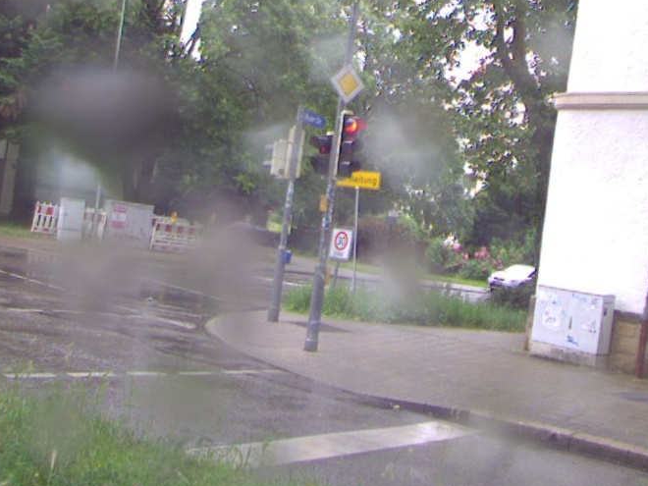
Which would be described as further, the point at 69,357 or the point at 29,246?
the point at 29,246

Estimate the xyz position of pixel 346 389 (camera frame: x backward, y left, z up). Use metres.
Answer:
(-10.82, -0.25, -1.56)

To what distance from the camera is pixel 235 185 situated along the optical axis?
1956 inches

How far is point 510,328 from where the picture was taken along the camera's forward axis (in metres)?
20.4

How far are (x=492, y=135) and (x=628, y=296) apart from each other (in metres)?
8.67

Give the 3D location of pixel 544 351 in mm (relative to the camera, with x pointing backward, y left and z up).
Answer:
(-14322, -3249, -1534)

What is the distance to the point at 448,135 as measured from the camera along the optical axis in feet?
69.2

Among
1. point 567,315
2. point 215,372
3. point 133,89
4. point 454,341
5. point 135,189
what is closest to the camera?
point 215,372

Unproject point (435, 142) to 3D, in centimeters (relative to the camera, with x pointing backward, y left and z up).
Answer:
(-2125, -245, 212)

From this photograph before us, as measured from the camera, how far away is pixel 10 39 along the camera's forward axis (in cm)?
3282

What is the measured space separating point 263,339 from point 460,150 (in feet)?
35.2

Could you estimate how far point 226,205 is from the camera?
4872cm

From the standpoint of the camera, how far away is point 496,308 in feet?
80.2

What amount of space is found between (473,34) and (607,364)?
9.76m

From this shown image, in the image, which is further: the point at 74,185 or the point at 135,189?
the point at 74,185

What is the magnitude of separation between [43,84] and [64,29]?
2345 millimetres

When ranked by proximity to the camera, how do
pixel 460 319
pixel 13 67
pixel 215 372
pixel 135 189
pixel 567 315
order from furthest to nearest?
1. pixel 135 189
2. pixel 13 67
3. pixel 460 319
4. pixel 567 315
5. pixel 215 372

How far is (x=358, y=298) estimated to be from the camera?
18.7 m

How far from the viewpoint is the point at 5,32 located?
32.9m

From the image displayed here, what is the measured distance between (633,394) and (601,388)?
1.41 feet

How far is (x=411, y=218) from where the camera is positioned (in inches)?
2233

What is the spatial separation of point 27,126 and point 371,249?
73.2ft

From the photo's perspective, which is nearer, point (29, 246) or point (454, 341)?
point (454, 341)
